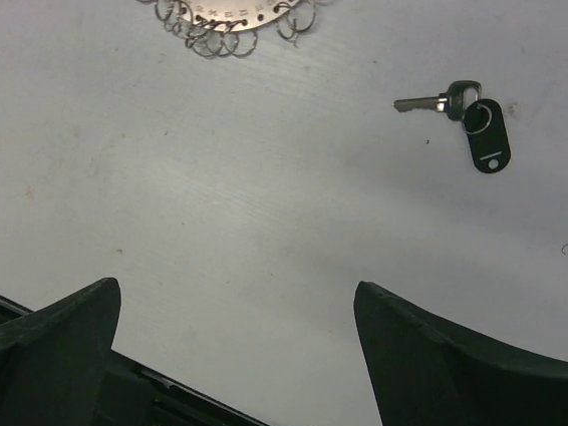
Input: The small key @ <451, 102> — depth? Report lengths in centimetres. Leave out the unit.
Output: 25.4
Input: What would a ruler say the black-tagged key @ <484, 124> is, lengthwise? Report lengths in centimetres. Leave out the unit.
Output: 4.7
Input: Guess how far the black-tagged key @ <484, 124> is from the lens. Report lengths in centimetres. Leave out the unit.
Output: 25.1
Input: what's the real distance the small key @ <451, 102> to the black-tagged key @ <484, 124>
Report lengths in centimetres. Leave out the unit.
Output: 2.5
